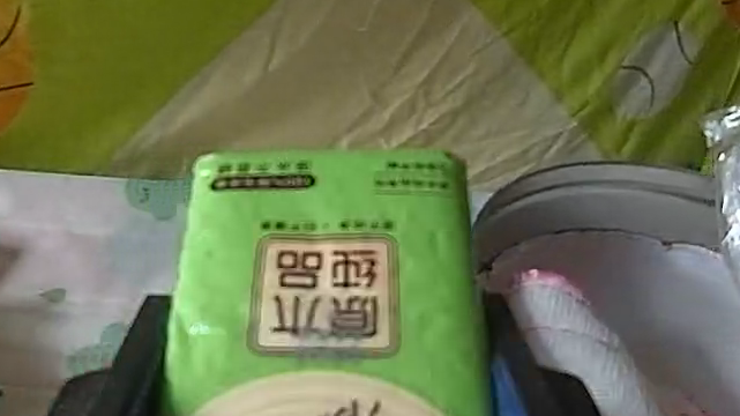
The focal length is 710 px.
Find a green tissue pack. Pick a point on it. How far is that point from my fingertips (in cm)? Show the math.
Where the fingertips would meet: at (320, 317), depth: about 13.1 cm
Green tissue pack: at (327, 363), depth: about 9.6 cm
Ahead = object depth - fingertip depth = 9.6 - 13.1 = -3.5 cm
Right of the fingertips: about 0.1 cm
Down from the fingertips: about -0.2 cm
Distance = sqrt(ahead^2 + right^2 + down^2) = sqrt((-3.5)^2 + 0.1^2 + (-0.2)^2) = 3.5 cm
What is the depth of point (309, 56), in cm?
40.5
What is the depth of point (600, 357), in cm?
23.1
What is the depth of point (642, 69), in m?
0.436
